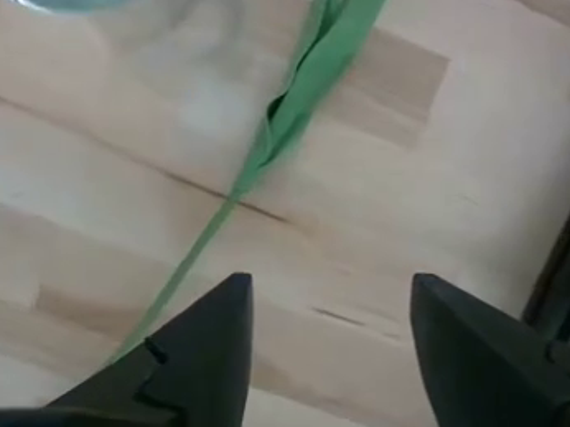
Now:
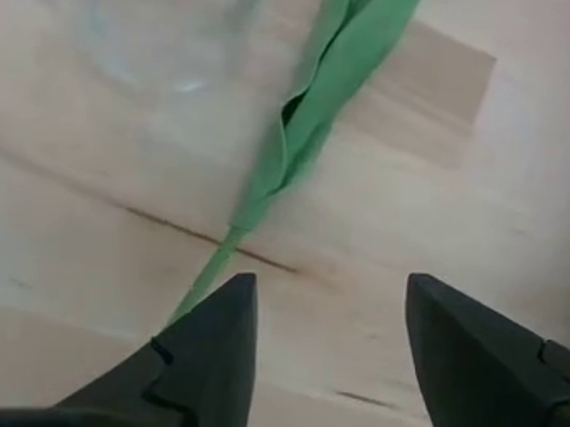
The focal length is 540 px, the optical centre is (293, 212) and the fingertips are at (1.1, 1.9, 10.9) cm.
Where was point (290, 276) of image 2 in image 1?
[280, 223]
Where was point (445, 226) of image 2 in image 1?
[406, 193]
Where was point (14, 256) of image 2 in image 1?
[92, 202]
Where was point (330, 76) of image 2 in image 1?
[304, 82]
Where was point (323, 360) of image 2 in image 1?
[306, 286]
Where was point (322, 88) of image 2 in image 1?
[298, 90]
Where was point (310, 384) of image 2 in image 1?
[296, 303]
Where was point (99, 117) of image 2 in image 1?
[145, 111]
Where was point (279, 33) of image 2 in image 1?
[272, 46]
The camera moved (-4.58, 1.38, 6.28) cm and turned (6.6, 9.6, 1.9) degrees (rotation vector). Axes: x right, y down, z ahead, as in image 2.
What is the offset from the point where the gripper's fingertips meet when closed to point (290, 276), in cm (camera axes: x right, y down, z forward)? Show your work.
In image 1: (280, 223)
Lens distortion: small
With the camera's turn undone = (280, 223) rotated by (-6.6, -9.6, -1.9) degrees = (189, 289)
Parallax in x = 189 - 290 = -101 px
Pixels from centre = 189 - 293 = -104 px
Depth = (focal length * move right - pixels from centre * move ahead) / parallax = (540 * (-4.58) - (-104) * 6.28) / (-101) = (-2473.2 - (-653.12)) / (-101) = -1820.08 / (-101) = 18.0 cm
Right of the camera = (x - centre x) * depth / focal length = (290 - 293) * 18.0 / 540 = -0.1 cm
Down from the camera = (y - centre y) * depth / focal length = (276 - 212) * 18.0 / 540 = 2.1 cm
Offset = (right, down, depth) - fingertips = (-0.1, 2.1, 18.0) - (1.1, 1.9, 10.9) = (-1.2, 0.2, 7.1) cm
If I closed now, would that point be between the fingertips? no
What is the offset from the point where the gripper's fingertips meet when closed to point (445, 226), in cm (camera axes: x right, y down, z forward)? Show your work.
In image 1: (406, 193)
Lens distortion: small
With the camera's turn undone = (406, 193) rotated by (-6.6, -9.6, -1.9) degrees = (314, 253)
Parallax in x = 314 - 445 = -131 px
Pixels from centre = 314 - 293 = 21 px
Depth = (focal length * move right - pixels from centre * move ahead) / parallax = (540 * (-4.58) - 21 * 6.28) / (-131) = (-2473.2 - 131.88) / (-131) = -2605.08 / (-131) = 19.9 cm
Right of the camera = (x - centre x) * depth / focal length = (445 - 293) * 19.9 / 540 = 5.6 cm
Down from the camera = (y - centre y) * depth / focal length = (226 - 212) * 19.9 / 540 = 0.5 cm
Offset = (right, down, depth) - fingertips = (5.6, 0.5, 19.9) - (1.1, 1.9, 10.9) = (4.5, -1.4, 9.0) cm
If I closed now, would that point be between the fingertips? no
